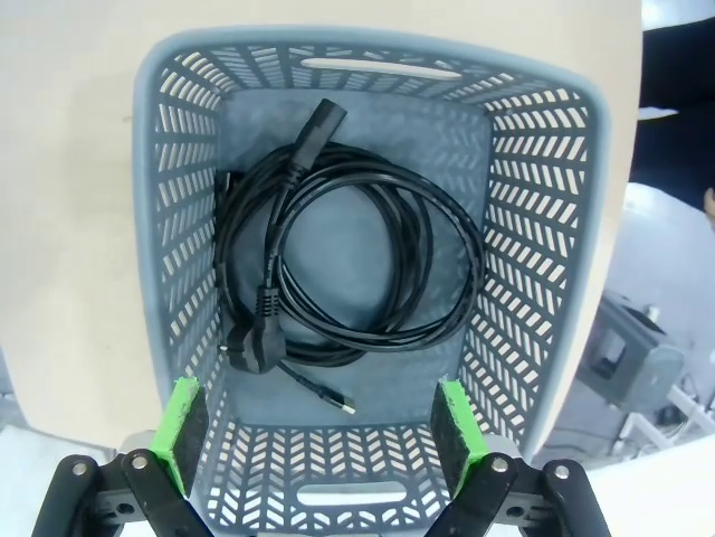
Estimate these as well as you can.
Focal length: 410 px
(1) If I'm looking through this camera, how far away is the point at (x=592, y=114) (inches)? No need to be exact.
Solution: around 7 inches
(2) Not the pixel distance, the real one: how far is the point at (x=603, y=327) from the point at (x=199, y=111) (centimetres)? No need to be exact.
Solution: around 160 centimetres
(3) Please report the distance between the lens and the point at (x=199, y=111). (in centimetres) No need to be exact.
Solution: around 22 centimetres
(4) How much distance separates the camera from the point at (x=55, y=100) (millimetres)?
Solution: around 235 millimetres
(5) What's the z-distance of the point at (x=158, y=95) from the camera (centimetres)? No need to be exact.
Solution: around 16 centimetres
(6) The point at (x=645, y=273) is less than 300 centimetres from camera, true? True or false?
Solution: true
